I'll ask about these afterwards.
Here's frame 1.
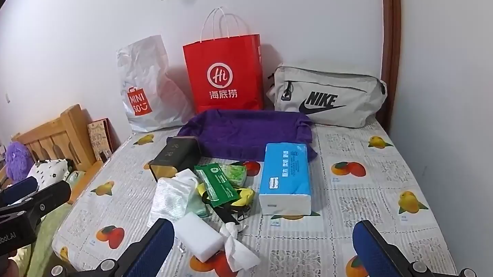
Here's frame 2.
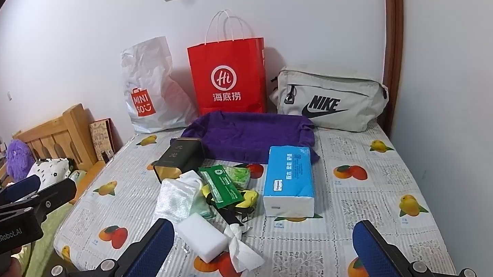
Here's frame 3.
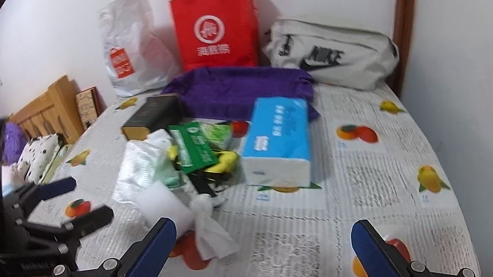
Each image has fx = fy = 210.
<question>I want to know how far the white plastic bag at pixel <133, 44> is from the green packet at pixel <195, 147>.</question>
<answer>~421 millimetres</answer>
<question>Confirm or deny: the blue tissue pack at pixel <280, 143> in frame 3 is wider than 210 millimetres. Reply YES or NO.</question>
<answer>NO.</answer>
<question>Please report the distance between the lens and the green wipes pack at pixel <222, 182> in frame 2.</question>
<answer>Roughly 412 millimetres.</answer>
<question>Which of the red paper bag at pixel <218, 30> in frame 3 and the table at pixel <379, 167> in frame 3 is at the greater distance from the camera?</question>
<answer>It would be the red paper bag.</answer>
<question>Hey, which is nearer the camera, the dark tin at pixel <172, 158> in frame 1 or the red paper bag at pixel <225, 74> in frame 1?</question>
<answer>The dark tin, it seems.</answer>
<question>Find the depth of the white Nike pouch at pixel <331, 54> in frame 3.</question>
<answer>The depth is 475 millimetres.</answer>
